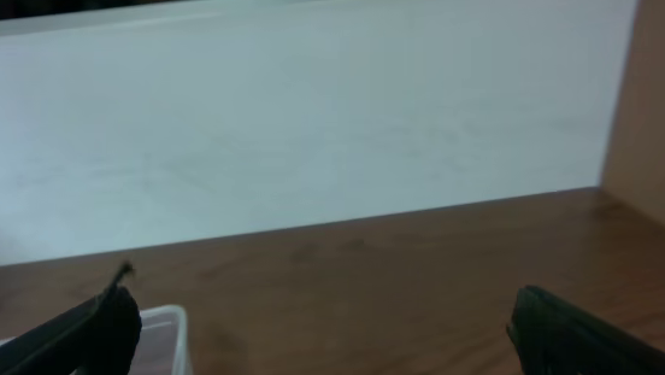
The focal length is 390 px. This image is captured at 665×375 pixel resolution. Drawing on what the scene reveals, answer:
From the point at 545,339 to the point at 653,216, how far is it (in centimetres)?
70.1

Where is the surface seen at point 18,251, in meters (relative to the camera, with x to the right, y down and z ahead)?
(-0.533, 0.108, 0.646)

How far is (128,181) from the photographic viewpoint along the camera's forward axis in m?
0.61

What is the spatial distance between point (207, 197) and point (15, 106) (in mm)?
305

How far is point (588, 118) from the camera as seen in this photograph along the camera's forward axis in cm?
67.2

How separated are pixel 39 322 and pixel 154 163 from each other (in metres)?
0.26

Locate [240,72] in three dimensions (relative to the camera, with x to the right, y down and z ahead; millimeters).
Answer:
(-136, -169, 566)

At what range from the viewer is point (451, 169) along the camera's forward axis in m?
0.68

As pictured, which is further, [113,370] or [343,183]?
[343,183]

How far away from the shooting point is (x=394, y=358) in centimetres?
41.2

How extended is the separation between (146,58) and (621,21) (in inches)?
28.42

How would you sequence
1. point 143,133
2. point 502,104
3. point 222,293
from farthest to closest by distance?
point 502,104 > point 143,133 > point 222,293

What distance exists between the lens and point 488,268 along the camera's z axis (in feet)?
1.76

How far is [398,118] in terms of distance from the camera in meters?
0.63

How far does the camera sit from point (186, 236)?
2.176 ft

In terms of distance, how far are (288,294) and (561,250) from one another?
1.270 ft

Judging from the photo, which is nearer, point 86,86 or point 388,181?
point 86,86

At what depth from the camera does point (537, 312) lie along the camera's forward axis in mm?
87

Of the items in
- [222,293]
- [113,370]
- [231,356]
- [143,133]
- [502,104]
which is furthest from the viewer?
[502,104]

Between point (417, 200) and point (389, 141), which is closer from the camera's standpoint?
point (389, 141)

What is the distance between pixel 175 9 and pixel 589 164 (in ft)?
2.41

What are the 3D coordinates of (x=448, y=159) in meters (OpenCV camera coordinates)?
(0.197, -0.048, 0.668)

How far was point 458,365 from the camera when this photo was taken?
1.307ft
